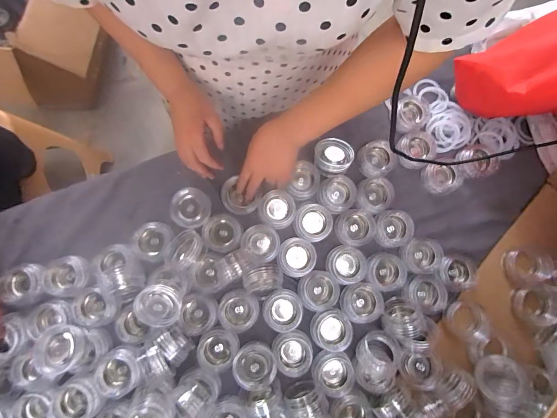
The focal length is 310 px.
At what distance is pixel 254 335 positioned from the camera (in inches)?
20.37

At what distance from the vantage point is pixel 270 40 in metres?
0.260

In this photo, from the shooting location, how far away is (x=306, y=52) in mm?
285

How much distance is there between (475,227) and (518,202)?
0.096m

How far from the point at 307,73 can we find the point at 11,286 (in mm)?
556

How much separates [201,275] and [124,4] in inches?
14.73

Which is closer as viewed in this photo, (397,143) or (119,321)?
(119,321)

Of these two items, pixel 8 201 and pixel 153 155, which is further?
pixel 153 155

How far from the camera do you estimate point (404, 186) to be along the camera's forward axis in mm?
557

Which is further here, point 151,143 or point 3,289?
point 151,143

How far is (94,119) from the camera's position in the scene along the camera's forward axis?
1.216 m

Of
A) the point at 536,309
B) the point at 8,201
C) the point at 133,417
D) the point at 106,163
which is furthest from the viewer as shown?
the point at 106,163

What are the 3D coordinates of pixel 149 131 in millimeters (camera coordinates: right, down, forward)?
(-502, -304, 1191)

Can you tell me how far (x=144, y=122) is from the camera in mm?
1200

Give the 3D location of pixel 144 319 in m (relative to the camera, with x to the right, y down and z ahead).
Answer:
(-0.192, 0.158, 0.436)

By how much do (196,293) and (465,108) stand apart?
58.1cm

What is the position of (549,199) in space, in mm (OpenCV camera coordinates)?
(514, -18, 579)

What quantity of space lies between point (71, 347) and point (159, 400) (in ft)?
0.481

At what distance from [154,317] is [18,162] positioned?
23.76 inches

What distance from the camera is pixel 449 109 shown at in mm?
562

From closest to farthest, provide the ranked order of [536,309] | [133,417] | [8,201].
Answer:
[133,417]
[536,309]
[8,201]

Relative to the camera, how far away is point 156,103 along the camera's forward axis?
119.9 cm

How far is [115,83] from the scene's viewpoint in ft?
4.091
